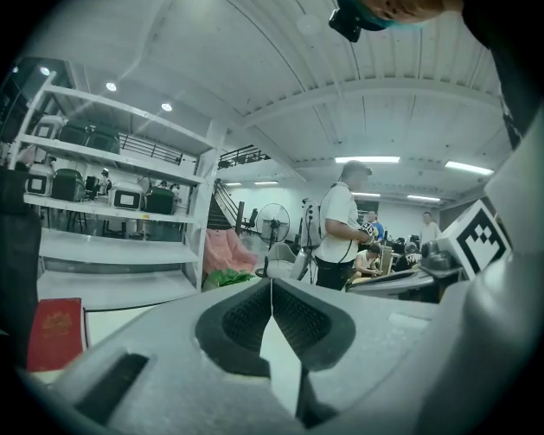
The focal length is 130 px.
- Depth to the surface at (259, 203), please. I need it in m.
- 5.800 meters
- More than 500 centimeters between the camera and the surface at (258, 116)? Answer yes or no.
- No
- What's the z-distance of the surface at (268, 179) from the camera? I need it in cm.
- 552.3 centimeters
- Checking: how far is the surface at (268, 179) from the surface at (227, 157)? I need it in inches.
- 111.7 inches
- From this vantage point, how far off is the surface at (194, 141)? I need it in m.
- 1.172 meters
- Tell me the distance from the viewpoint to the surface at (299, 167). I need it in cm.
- 370.6 centimeters
